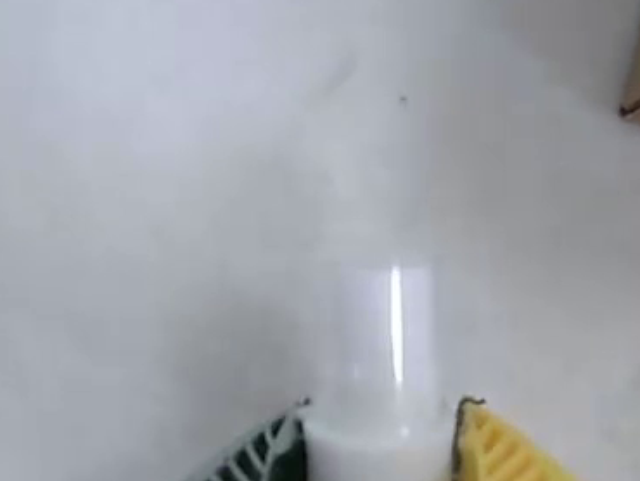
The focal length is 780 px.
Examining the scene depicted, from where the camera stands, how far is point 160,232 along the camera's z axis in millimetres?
154

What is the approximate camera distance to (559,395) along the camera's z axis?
5.93 inches

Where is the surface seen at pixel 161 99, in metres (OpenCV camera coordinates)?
(-0.030, -0.027, 0.158)

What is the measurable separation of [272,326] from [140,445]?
3.3cm

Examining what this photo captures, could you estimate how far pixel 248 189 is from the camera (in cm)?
15.6

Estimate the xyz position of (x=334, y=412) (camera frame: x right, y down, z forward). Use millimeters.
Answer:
(2, 28, 124)

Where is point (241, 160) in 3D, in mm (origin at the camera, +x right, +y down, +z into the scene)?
(-15, -16, 157)

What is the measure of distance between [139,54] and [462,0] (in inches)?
2.55

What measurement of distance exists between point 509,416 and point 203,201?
7.3 centimetres

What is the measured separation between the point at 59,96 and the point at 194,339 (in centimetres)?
5.3

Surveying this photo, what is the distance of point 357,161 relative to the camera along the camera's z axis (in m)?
0.157

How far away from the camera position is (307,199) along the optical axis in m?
0.156

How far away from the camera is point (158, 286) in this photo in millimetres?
153

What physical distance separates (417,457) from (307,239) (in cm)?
5.3

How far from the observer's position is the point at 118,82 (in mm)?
158

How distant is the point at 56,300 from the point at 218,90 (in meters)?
0.051

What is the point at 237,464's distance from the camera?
0.114m

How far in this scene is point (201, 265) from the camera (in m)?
0.154
